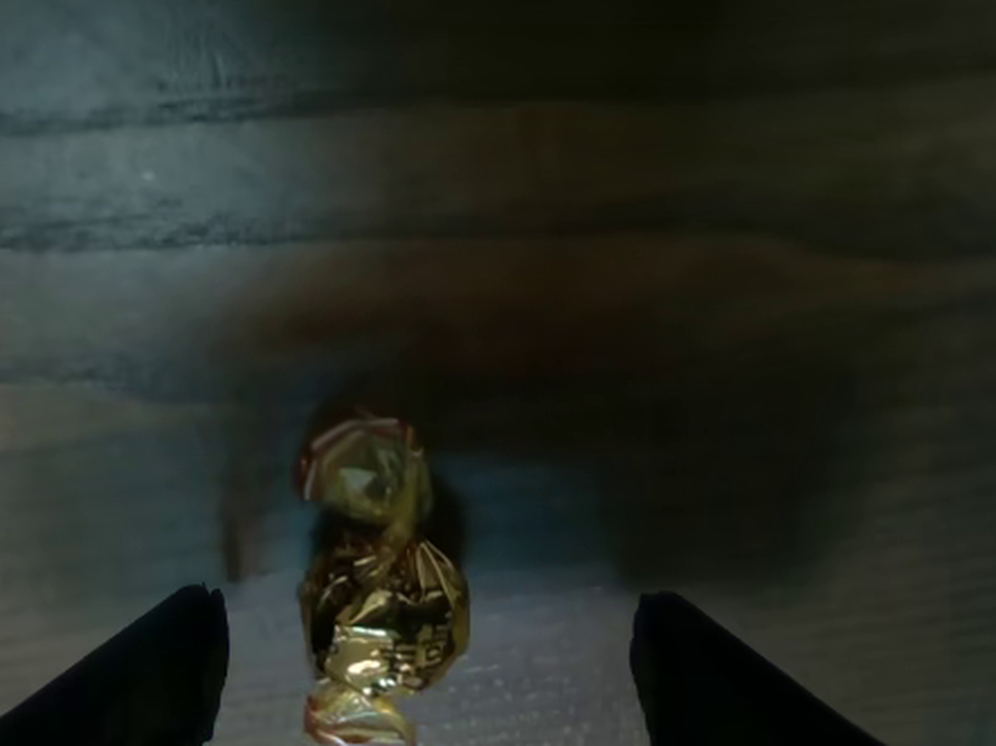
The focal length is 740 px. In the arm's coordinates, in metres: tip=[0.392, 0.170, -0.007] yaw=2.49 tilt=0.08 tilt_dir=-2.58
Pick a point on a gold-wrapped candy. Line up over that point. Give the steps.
Gold-wrapped candy: at (376, 569)
Going straight down, the gripper lands at: (441, 594)
Gap right in the image ≈ -0.008 m
Gap up in the image ≈ 0.008 m
Image right, in the arm's axes = (cos(yaw), sin(yaw)) = (cos(2.49), sin(2.49)) = (-0.795, 0.606)
Image up, in the arm's axes = (-sin(yaw), cos(yaw)) = (-0.606, -0.795)
Move = gap right × image right + gap up × image up = -0.008 × (-0.795, 0.606) + 0.008 × (-0.606, -0.795) = (0.002, -0.011) m
Target = tip + move = (0.392, 0.170) + (0.002, -0.011) = (0.394, 0.159) m
Distance to move = √(0.002² + (-0.011)²) = 0.011 m
Lined up before moving (within 0.02 m)? 0.011 < 0.02, so yes
